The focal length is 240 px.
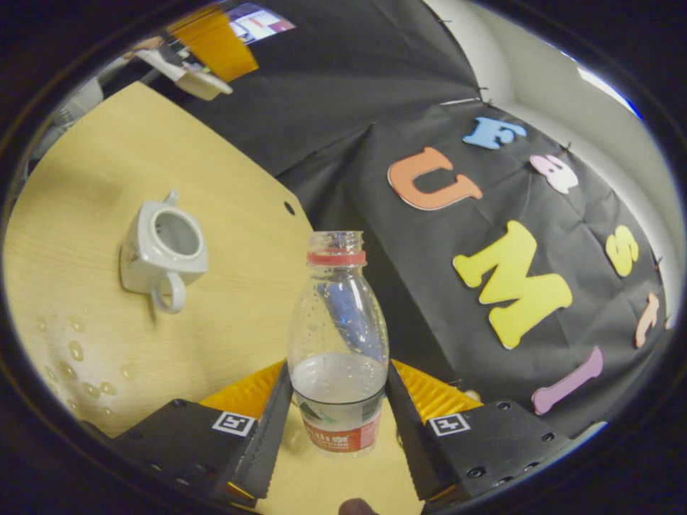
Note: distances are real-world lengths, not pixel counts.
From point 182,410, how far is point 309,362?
71 millimetres

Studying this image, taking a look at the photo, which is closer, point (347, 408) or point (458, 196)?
point (347, 408)

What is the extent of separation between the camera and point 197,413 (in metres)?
0.059

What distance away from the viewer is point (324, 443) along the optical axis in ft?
0.355

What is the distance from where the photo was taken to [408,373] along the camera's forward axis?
116 millimetres

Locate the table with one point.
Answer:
(96, 172)

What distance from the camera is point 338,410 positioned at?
103 mm

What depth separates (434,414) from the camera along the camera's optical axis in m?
0.074

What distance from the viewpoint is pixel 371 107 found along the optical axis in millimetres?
813

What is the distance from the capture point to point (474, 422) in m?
0.057

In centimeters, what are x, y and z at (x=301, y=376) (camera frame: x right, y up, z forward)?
(-2.2, -7.1, 10.8)

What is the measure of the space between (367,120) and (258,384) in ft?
3.410

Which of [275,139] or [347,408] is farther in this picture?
[275,139]

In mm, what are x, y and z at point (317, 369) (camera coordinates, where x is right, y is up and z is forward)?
(-13, -64, 106)

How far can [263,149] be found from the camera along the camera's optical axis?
2.908 ft

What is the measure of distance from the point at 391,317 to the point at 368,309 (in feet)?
2.038

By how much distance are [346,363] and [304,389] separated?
0.031 meters

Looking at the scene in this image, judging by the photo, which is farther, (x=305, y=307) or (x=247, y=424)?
(x=305, y=307)
